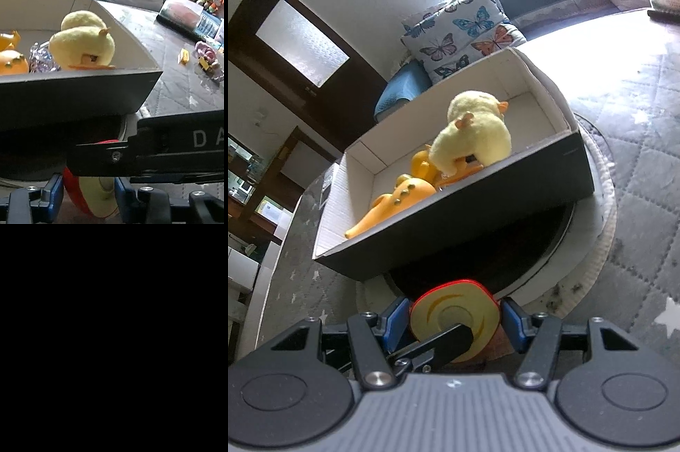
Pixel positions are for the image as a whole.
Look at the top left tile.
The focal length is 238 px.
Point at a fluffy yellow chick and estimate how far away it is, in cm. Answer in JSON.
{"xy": [83, 42], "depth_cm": 21.2}
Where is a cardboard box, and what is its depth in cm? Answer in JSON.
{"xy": [11, 101], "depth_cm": 17.7}
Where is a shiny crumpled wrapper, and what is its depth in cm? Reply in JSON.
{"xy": [42, 61], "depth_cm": 23.9}
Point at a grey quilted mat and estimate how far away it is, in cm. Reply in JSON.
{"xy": [177, 75], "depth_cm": 40.2}
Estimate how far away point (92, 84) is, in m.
0.205
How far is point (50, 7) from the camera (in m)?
0.322
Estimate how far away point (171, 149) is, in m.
0.079
